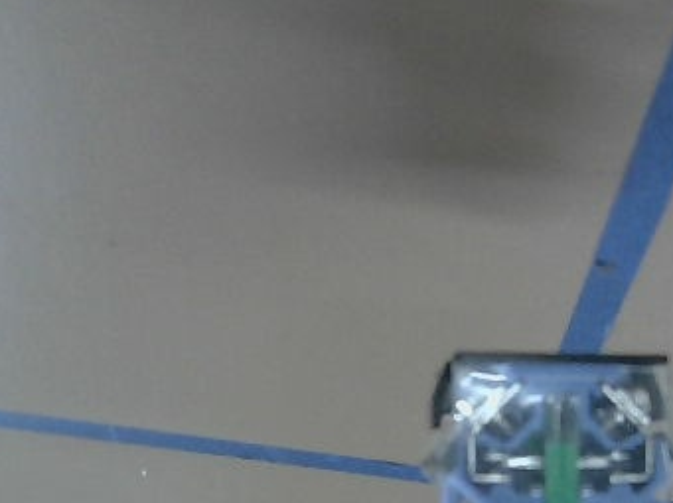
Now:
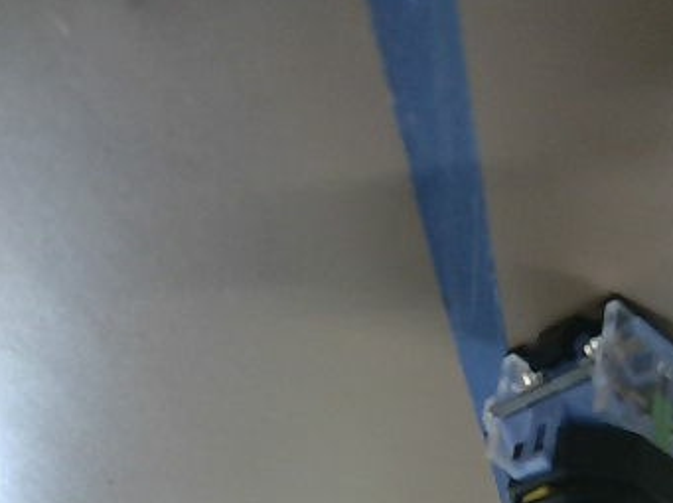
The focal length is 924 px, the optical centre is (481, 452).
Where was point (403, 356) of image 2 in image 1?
[584, 86]
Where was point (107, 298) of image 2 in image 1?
out of view
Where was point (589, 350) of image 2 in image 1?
moved
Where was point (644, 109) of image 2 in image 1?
out of view
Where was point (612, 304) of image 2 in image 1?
moved
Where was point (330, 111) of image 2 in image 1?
out of view
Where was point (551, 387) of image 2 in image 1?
moved
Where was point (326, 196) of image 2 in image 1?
out of view
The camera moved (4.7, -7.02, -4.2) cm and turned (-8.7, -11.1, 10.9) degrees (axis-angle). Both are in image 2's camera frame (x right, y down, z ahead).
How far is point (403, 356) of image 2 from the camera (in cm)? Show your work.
Match in image 1: (584, 86)
Lens distortion: small
Corrected for the turn = (584, 86) rotated by (8.7, 11.1, -10.9) degrees = (691, -138)
Shift in y = -138 - 356 = -494 px
Pixels from centre = -138 - 452 = -590 px
Depth = (focal length · move down - pixels from centre · move ahead) / shift = (924 · (-7.02) - (-590) · (-4.2)) / (-494) = (-6486.48 - 2478) / (-494) = -8964.48 / (-494) = 18.1 cm
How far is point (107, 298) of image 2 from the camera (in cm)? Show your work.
Match in image 1: out of view, so can't triangulate
Depth by eye ≈ 15.8 cm
